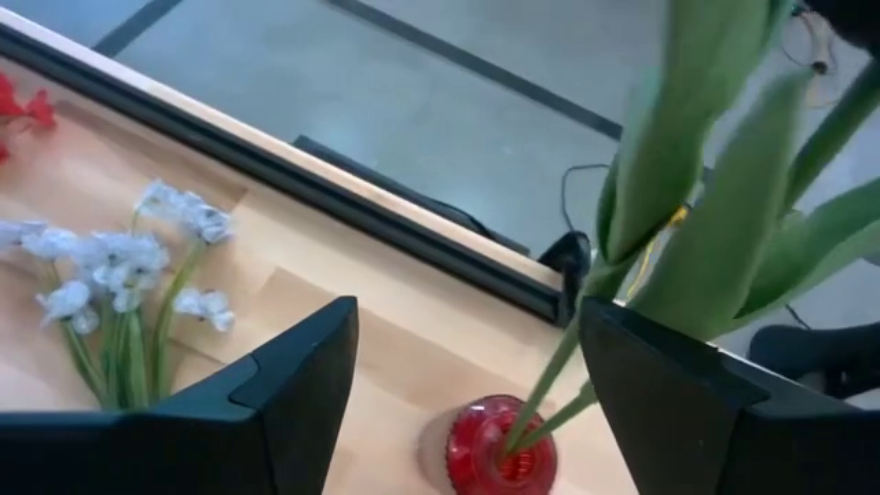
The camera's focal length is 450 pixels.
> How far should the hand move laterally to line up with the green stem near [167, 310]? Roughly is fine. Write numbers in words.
Nineteen centimetres left
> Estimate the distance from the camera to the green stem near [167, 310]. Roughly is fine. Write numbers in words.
Twenty-nine centimetres
